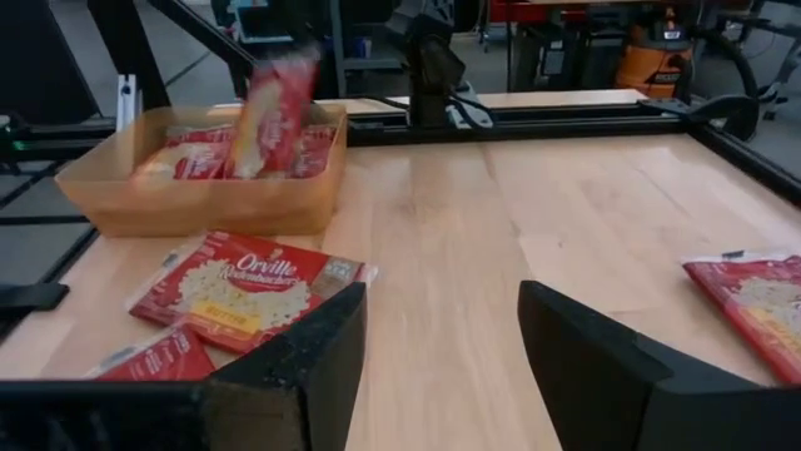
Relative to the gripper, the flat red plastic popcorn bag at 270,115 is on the left.
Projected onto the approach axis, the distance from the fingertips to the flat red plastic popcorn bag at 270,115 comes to 0.325 m.
